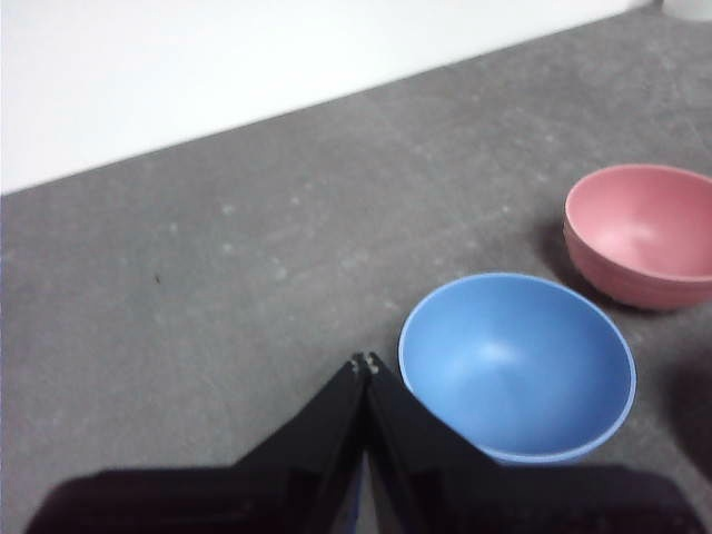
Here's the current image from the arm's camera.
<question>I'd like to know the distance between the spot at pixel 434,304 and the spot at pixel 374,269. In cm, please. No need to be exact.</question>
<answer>14cm</answer>
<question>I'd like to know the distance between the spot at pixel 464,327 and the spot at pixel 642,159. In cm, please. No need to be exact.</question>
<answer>37cm</answer>
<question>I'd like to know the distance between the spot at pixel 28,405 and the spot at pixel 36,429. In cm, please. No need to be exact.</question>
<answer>3cm</answer>
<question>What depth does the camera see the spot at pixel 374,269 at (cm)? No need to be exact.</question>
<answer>52cm</answer>
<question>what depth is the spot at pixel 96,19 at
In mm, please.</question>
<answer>608mm</answer>
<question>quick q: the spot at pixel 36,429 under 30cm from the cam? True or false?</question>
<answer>false</answer>
